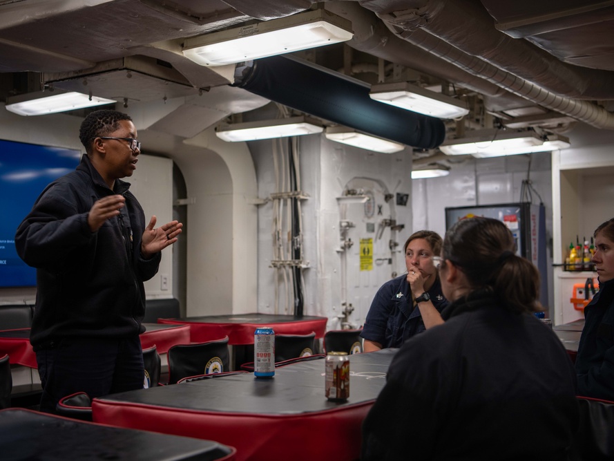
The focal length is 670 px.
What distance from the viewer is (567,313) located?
308 inches

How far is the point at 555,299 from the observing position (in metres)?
8.00

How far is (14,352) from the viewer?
4.30 meters

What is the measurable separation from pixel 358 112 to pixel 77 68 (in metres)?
2.68

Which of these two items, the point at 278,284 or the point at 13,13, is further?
the point at 278,284

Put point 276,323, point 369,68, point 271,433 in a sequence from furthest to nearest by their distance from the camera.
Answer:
point 369,68 → point 276,323 → point 271,433

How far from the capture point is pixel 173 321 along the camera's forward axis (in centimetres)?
558

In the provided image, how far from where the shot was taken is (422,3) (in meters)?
3.22

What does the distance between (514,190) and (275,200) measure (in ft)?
15.4

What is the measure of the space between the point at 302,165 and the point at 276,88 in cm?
240

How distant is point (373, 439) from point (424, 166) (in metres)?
8.66

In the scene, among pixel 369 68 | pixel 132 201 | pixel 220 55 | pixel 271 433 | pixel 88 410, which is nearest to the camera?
pixel 271 433

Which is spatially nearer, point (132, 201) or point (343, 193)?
point (132, 201)

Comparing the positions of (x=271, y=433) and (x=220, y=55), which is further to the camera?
(x=220, y=55)

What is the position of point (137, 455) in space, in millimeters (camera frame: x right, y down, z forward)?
(-372, 492, 1469)

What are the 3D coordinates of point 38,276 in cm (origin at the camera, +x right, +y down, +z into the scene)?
(-98, 17, 244)

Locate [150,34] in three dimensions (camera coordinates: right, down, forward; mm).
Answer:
(-790, -985, 3378)

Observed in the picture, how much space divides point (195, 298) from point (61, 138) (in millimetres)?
2459

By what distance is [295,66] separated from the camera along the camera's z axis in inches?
203

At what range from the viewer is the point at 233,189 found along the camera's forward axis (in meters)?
7.27

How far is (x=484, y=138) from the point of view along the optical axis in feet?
23.0

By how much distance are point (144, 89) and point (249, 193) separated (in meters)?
3.14

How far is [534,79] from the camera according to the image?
4.58 metres
